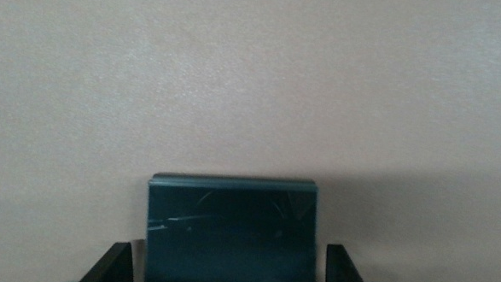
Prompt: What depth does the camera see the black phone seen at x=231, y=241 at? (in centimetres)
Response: 14.1 cm

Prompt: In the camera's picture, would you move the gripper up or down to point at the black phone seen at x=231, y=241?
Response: up

